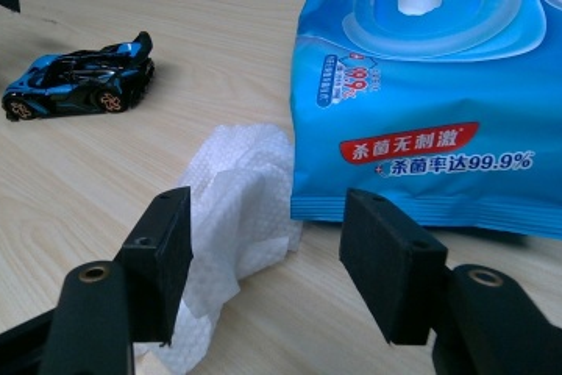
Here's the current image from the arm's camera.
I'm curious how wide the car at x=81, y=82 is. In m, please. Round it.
0.05 meters
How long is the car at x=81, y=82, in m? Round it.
0.13 meters
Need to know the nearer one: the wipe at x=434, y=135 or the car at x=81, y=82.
the wipe
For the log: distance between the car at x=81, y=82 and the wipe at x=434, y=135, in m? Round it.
0.25 meters
